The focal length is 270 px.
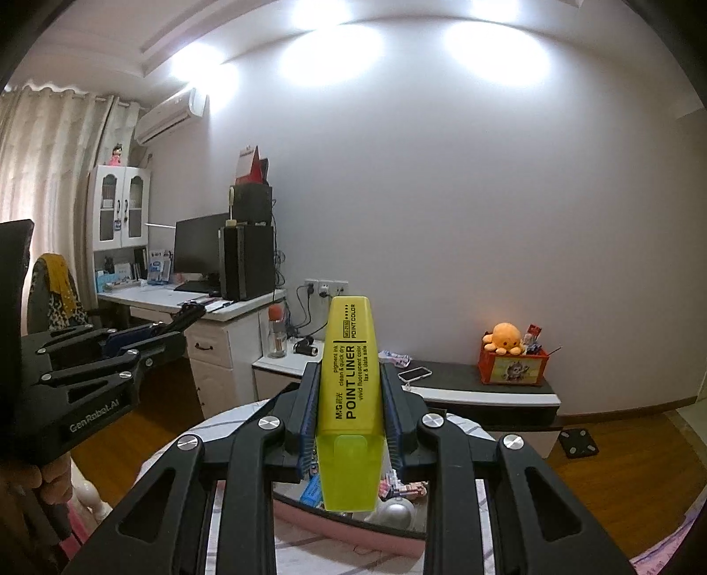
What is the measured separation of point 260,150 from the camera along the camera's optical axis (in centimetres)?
139.1

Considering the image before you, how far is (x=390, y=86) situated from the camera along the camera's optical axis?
111.2cm

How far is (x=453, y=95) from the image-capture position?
3.397 feet

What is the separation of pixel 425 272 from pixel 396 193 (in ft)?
1.358

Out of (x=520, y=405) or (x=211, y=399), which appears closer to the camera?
(x=520, y=405)

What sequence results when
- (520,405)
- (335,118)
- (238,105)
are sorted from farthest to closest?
(238,105), (335,118), (520,405)

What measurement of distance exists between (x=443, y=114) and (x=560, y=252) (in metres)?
0.921

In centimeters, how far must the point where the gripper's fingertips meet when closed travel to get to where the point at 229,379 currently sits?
114.9

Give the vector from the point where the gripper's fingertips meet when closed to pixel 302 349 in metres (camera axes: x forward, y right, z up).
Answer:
(1.211, -0.231, -0.195)

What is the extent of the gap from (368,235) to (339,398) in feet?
4.232

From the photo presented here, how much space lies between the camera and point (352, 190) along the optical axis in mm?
1302

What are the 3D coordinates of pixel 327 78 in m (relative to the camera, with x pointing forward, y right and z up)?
(1.187, -0.118, 1.307)

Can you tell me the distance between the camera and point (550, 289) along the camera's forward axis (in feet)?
3.648

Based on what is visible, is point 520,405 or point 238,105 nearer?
point 520,405

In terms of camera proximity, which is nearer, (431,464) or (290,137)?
(431,464)

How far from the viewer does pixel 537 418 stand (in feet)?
2.958

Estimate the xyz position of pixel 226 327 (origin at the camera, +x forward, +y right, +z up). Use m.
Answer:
(1.051, -0.501, -0.100)

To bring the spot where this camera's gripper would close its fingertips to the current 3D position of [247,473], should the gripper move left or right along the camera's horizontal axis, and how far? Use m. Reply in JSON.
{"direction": "left", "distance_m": 0.027}

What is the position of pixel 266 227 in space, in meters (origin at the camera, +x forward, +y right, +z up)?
(1.325, -0.418, 0.391)

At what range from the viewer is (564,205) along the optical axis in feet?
3.272

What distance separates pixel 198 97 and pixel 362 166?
1450 millimetres

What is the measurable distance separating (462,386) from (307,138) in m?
1.485

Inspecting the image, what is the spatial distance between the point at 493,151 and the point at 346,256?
0.949 meters

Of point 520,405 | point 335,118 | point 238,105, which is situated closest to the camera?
point 520,405

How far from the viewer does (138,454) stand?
3.047 feet

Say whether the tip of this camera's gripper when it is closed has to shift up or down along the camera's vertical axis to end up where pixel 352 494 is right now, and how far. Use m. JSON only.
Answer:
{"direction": "down", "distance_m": 0.046}

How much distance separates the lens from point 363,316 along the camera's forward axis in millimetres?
131
